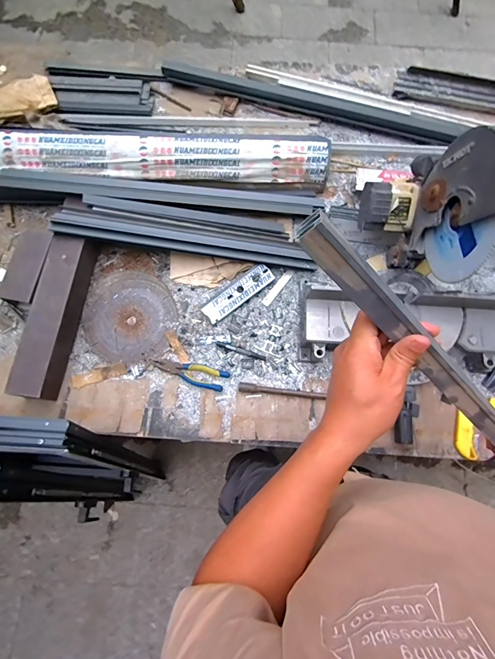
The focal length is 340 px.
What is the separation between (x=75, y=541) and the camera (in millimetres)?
1300

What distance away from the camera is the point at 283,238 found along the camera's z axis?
0.911 metres

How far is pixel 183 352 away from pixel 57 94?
0.890 meters

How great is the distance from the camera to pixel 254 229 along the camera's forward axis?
0.906 m

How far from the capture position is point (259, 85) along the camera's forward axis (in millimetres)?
1031

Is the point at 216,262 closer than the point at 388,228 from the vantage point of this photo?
No

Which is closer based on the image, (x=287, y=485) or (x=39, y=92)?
(x=287, y=485)

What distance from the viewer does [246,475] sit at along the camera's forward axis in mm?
810

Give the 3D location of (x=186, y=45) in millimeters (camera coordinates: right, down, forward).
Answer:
(-372, -1733, 2048)

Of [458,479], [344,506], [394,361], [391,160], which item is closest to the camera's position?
[394,361]

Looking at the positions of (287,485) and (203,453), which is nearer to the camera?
(287,485)

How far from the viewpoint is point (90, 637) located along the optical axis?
125.7 centimetres

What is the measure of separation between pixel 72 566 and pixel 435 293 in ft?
5.145

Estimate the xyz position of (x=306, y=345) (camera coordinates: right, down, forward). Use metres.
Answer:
(0.146, 0.040, 0.829)

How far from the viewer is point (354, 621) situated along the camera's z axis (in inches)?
8.49

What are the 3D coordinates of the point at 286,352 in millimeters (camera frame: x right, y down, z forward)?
(100, 58, 855)

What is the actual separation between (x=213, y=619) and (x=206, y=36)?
272.2 cm

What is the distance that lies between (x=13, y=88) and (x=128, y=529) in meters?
1.602

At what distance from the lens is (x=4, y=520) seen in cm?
132.8

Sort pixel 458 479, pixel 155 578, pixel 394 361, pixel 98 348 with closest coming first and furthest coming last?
pixel 394 361 < pixel 98 348 < pixel 155 578 < pixel 458 479

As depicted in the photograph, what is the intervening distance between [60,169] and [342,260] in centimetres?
91.3

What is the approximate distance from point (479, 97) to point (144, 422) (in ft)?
4.350

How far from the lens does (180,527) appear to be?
137.4 centimetres
